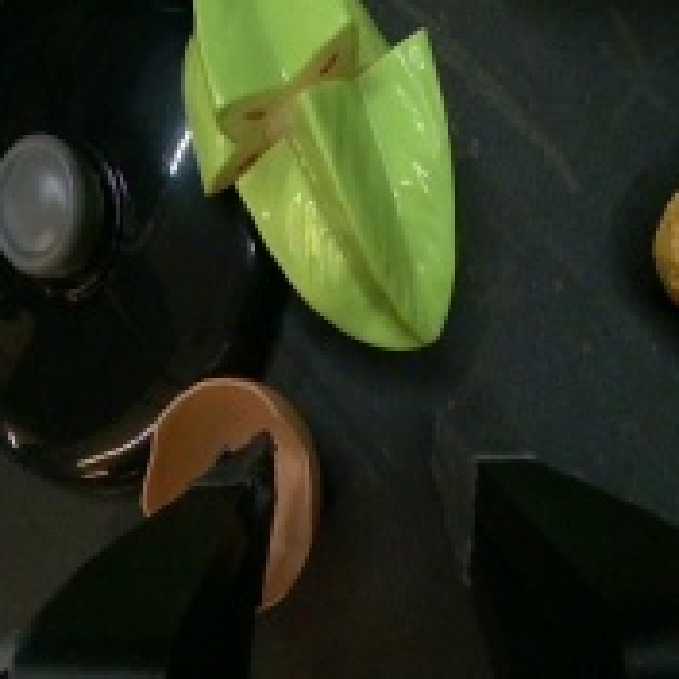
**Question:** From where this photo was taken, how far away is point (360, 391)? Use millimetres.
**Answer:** 165

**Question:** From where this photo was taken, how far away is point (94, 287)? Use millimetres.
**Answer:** 165

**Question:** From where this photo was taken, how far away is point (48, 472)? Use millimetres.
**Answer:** 174

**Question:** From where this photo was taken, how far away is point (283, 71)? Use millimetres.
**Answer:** 125

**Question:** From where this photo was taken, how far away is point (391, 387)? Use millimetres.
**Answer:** 164

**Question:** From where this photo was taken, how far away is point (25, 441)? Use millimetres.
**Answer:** 173

